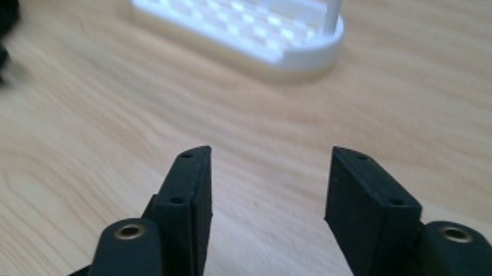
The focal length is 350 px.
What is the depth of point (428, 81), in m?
0.224
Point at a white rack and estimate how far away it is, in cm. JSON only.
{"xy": [239, 26], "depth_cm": 23.7}
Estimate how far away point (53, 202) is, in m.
0.158
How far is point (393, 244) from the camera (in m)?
0.074
